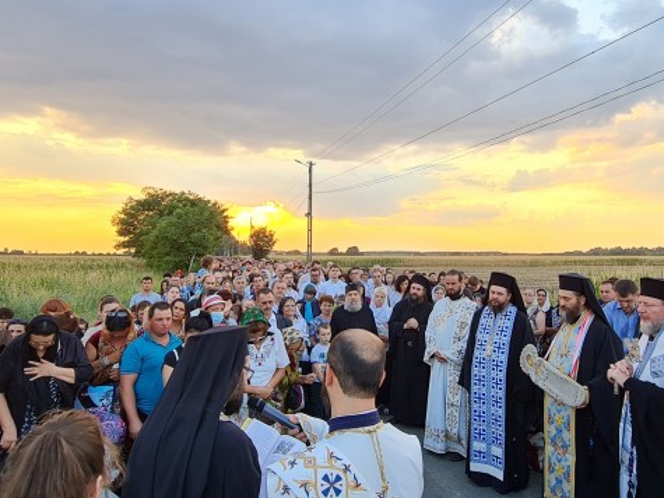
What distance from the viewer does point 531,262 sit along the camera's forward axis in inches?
2975

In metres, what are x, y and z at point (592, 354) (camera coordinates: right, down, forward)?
(2.18, 0.88, 5.19)

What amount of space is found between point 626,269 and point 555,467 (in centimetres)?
2902

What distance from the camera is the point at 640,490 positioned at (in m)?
3.72

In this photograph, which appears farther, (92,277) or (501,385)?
(92,277)

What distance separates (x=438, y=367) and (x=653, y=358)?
3.88 metres

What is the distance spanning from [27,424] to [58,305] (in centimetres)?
215

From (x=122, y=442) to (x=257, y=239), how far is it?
63159 millimetres

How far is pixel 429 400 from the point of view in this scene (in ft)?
25.0

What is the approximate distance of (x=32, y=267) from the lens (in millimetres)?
41795

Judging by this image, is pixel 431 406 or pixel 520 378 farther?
pixel 431 406

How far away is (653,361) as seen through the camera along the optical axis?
150 inches

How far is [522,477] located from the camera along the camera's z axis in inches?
242

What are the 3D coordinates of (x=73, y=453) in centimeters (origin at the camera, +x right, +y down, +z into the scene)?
(-71, 57, 181)

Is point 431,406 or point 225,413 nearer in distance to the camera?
point 225,413

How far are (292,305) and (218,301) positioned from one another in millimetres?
2146

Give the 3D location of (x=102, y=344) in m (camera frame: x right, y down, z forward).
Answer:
(-2.41, 1.01, 6.84)

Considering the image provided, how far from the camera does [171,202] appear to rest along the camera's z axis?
5106 cm

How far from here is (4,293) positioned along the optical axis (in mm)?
24540

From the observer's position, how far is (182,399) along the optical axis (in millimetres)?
2673

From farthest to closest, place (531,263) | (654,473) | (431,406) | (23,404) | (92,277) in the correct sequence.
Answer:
(531,263), (92,277), (431,406), (23,404), (654,473)

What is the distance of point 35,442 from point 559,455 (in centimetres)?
452

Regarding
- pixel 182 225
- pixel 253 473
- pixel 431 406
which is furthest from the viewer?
pixel 182 225
